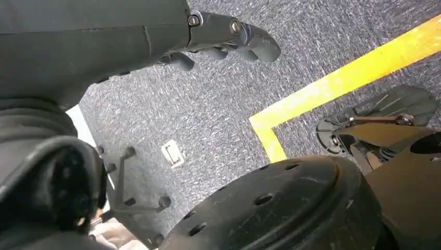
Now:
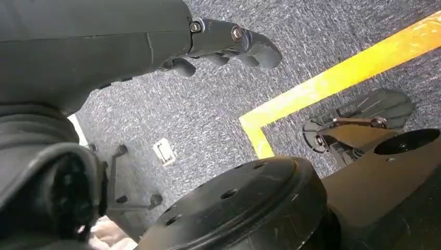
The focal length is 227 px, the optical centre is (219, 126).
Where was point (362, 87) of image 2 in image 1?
[380, 84]
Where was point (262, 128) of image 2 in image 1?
[273, 129]
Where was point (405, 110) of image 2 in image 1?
[429, 108]
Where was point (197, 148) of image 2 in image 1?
[206, 149]
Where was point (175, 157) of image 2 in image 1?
[183, 159]
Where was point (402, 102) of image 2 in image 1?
[424, 99]
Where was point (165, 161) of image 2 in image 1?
[173, 163]
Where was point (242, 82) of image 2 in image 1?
[252, 81]
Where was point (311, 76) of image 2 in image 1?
[325, 74]
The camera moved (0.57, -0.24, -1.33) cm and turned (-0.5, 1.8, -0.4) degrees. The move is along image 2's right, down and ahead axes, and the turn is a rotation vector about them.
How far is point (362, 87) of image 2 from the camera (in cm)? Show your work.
Match in image 1: (380, 84)
Lens distortion: small
Without the rotation = (380, 84) rotated by (0.5, -1.8, 0.4) degrees = (370, 84)
Disparity in x = 370 - 362 = 8 px, too small to triangulate
Estimated depth ≈ 39.2 cm
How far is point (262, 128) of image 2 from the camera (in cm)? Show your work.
Match in image 1: (273, 129)
Lens distortion: small
Without the rotation = (273, 129) rotated by (0.5, -1.8, 0.4) degrees = (265, 127)
Disparity in x = 265 - 262 = 3 px, too small to triangulate
Estimated depth ≈ 47.8 cm
